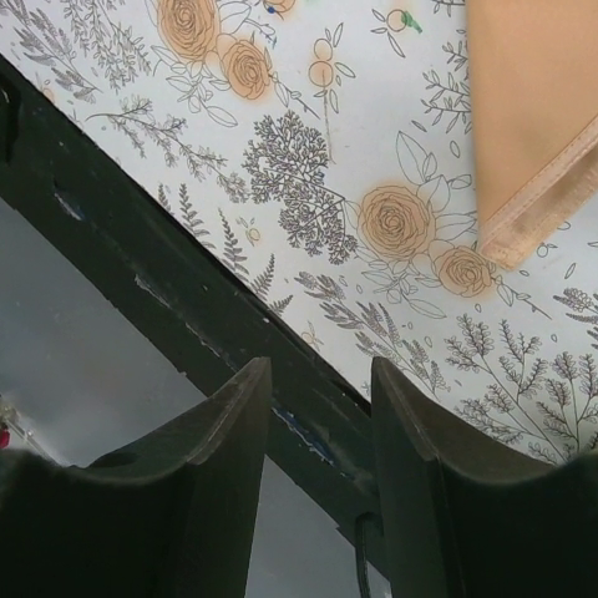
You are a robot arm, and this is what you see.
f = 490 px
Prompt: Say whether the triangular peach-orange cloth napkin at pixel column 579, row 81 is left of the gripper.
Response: no

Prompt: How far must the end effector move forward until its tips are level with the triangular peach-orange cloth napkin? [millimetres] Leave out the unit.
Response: 92

